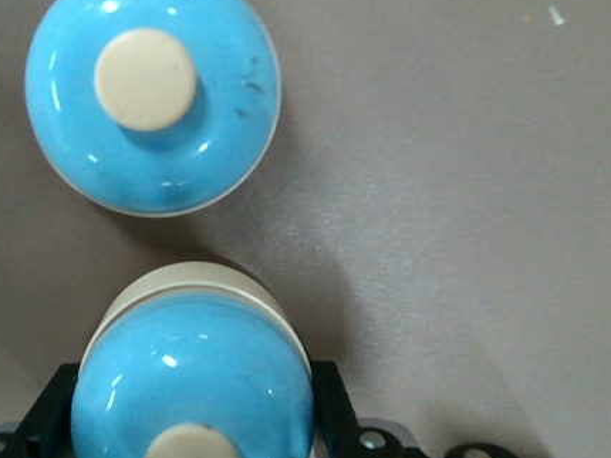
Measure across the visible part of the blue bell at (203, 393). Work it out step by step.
Physical span ≈ 5.6 cm
Edge pixels: (73, 393), (311, 393)
Span in the image = 311 − 73 = 238 px
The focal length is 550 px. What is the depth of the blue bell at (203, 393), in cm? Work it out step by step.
Depth = focal length × physical span ÷ span in the image = 550 × 5.6 ÷ 238 = 12.9 cm
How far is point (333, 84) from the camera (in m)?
0.151
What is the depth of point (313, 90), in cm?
15.0
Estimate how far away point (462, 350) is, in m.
0.159
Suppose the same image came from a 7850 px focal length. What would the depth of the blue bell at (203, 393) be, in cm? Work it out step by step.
Depth = focal length × physical span ÷ span in the image = 7850 × 5.6 ÷ 238 = 184.7 cm
